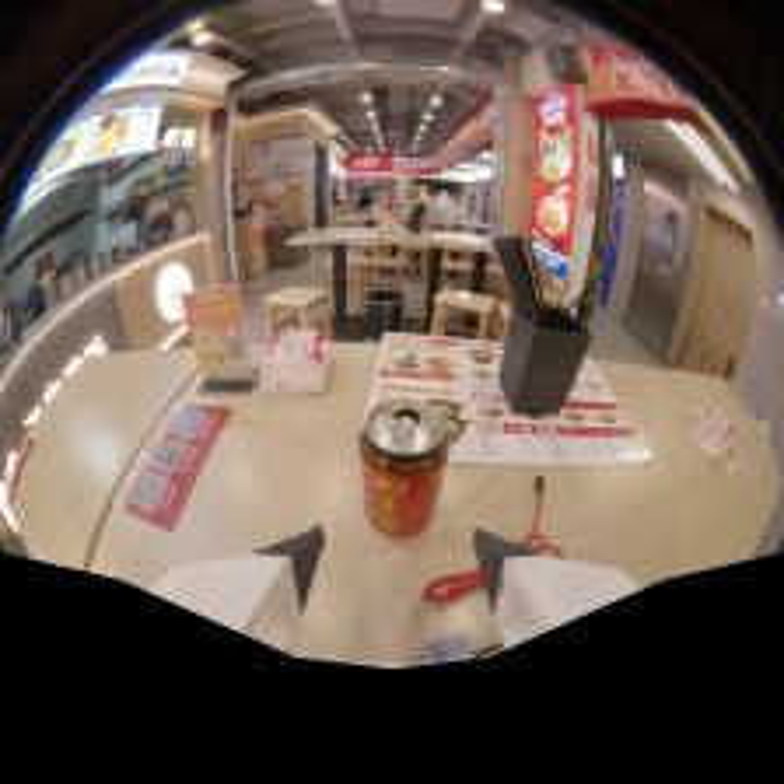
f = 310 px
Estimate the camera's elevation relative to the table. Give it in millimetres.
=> The camera is at 249 millimeters.
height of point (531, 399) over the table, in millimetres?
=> It's 27 millimeters up.
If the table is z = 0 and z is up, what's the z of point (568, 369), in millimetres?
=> It's 76 millimeters up.
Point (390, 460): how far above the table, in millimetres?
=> Its height is 102 millimeters.
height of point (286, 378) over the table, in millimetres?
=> It's 26 millimeters up.
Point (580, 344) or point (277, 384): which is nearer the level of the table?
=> Point (277, 384) is lower.
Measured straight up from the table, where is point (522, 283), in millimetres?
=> It's 162 millimeters up.
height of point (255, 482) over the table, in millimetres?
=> Its height is 0 millimeters.
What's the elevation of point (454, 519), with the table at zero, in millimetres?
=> Its height is 0 millimeters.
